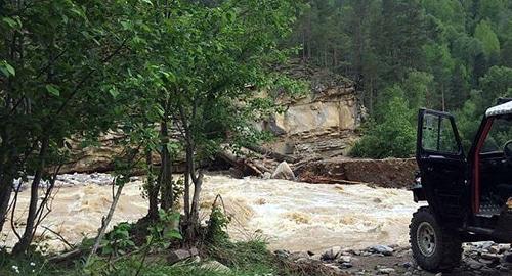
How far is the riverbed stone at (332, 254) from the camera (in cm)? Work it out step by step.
Edge pixels: (320, 258), (341, 249)
True span ~ 34.6 cm
Span in pixels = sqrt((341 - 320)**2 + (258 - 249)**2) = 23 px
Focal length ~ 600 px
Distance = focal length * true span / span in pixels = 600 * 34.6 / 23 = 902.6 cm
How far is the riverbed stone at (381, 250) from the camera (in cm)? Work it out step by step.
Edge pixels: (369, 247), (393, 252)
True span ~ 38.4 cm
Span in pixels = sqrt((393 - 369)**2 + (252 - 247)**2) = 25 px
Distance = focal length * true span / span in pixels = 600 * 38.4 / 25 = 921.6 cm
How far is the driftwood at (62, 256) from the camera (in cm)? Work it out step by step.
Edge pixels: (48, 261), (82, 250)
True span ~ 30.2 cm
Span in pixels = sqrt((82 - 48)**2 + (261 - 250)**2) = 36 px
Distance = focal length * true span / span in pixels = 600 * 30.2 / 36 = 503.3 cm
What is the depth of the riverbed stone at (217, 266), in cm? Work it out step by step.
Edge pixels: (202, 263), (230, 270)
True span ~ 28.1 cm
Span in pixels = sqrt((230 - 202)**2 + (270 - 263)**2) = 29 px
Distance = focal length * true span / span in pixels = 600 * 28.1 / 29 = 581.4 cm
